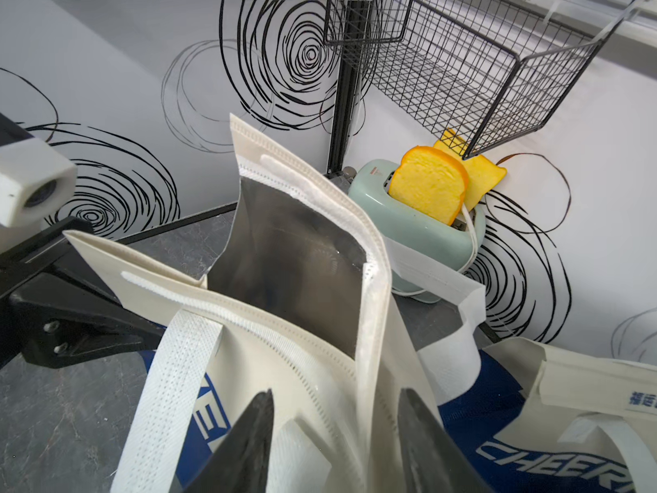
How much farther from the camera is the point at x=184, y=126 than the point at x=148, y=44 (mm)? Number only.

99

please estimate depth for the point at x=50, y=358
[mm] Number only.

183

Can you tell me whether the point at x=16, y=153 or the point at x=303, y=88 is closer to the camera?

point at x=16, y=153

I'd like the distance from the camera to the point at x=515, y=293. [mm] Number only.

471

What distance separates the point at x=560, y=142 from the camera (mm)? Number only.

352

